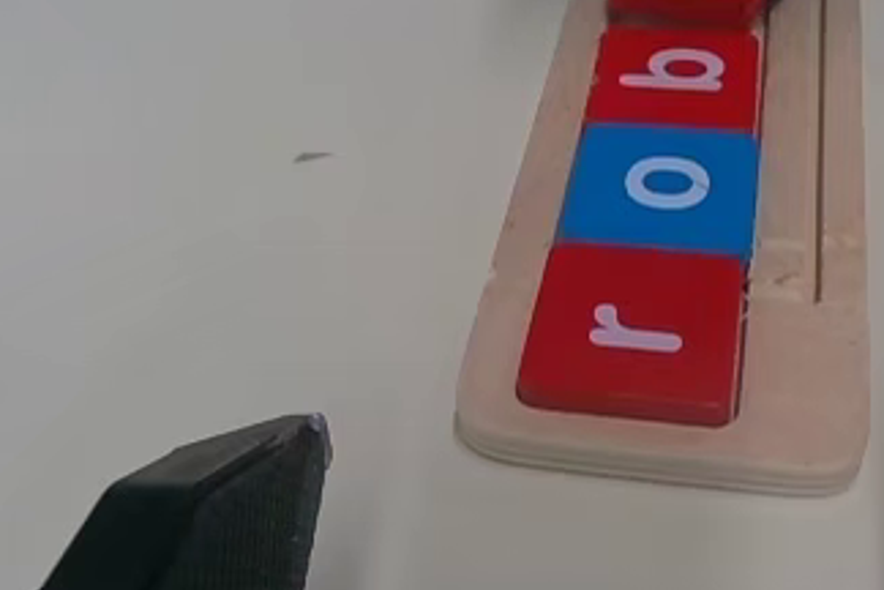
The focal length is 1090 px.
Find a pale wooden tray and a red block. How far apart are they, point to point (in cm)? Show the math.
Pale wooden tray: pixel (800, 430), depth ≈ 16.7 cm
Red block: pixel (637, 331), depth ≈ 17.2 cm
Offset in the image plane ≈ 2.9 cm
Depth offset = 17.2 − 16.7 = 0.5 cm
Straight-line distance = √(offset in the image plane² + depth offset²) = √(2.9² + 0.5²) = 2.9 cm
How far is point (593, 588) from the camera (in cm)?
15.3
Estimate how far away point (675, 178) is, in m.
0.20
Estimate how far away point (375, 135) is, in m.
0.21
